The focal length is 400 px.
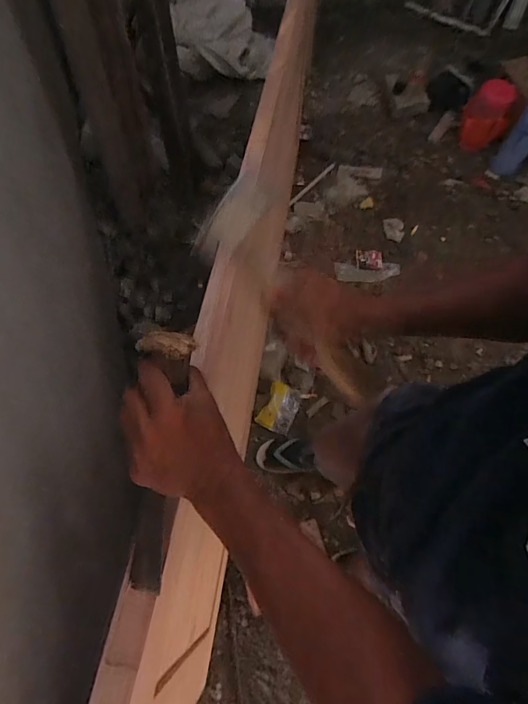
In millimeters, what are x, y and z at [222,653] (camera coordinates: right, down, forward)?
(-118, 848, 1196)

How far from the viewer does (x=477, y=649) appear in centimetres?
32.8

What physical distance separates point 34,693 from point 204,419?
1.010ft

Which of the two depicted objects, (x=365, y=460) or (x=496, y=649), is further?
(x=365, y=460)

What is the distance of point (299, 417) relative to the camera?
4.883 ft

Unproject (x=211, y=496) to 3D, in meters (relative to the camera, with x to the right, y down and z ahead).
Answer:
(-0.046, 0.127, 0.361)

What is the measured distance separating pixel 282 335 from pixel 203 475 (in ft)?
0.517

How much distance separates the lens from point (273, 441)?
1407 millimetres

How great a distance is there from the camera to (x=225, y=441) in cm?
37.5

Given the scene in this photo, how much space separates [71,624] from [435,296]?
56.7cm

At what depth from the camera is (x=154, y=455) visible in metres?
0.356

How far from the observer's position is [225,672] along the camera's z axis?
1.179 meters

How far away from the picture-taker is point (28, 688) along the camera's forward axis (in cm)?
39.7

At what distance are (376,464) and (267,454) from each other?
894 millimetres

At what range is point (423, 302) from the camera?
1.422 feet

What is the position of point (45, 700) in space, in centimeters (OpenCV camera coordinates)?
(-21.4, 33.9, 41.9)

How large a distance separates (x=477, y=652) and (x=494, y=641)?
0.017 metres

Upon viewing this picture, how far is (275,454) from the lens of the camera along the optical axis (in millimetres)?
1388

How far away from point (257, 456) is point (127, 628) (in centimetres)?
99.5
